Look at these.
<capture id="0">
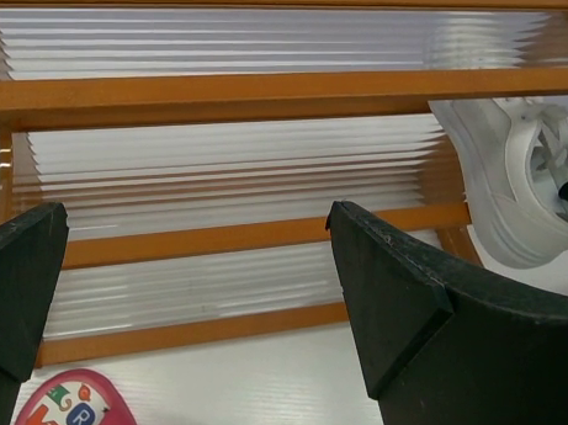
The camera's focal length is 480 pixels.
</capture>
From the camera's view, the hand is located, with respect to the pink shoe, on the right.
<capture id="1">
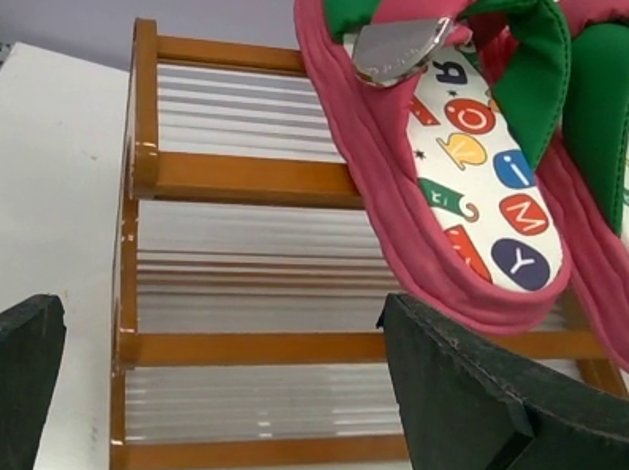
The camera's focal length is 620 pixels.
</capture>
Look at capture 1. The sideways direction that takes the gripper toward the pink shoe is right.
